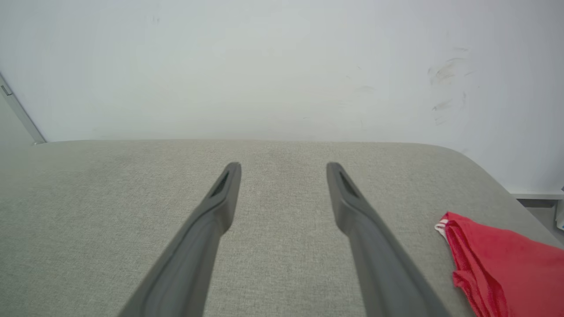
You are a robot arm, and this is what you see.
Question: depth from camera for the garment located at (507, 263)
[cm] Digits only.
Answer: 20.0

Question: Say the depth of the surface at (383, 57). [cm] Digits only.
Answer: 53.0

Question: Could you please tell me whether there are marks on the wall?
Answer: Yes, there are some marks.

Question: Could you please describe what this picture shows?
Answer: Two grey gripper fingers reach over a flat grey surface with a red piece of fabric at the lower right and a pale wall behind.

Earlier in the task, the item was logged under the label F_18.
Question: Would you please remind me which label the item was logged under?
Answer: The item was logged under the label F_18.

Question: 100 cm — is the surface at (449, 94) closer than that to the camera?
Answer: Yes.

